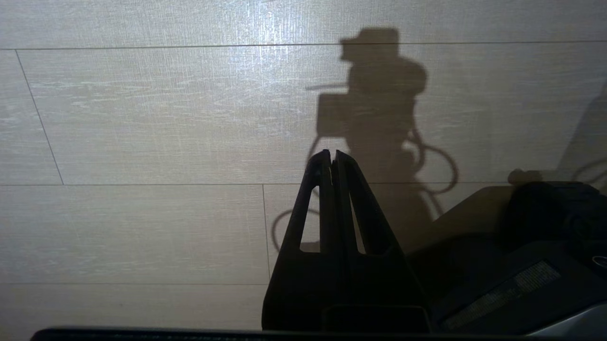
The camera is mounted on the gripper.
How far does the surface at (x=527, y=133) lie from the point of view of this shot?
17.0 inches.
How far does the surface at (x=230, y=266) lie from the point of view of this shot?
20.9 inches.
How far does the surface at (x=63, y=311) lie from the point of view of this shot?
23.2 inches.
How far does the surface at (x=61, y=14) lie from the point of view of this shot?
15.0 inches.
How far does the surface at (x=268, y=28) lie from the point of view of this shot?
15.2 inches.
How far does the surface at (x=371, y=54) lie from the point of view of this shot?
15.6 inches.
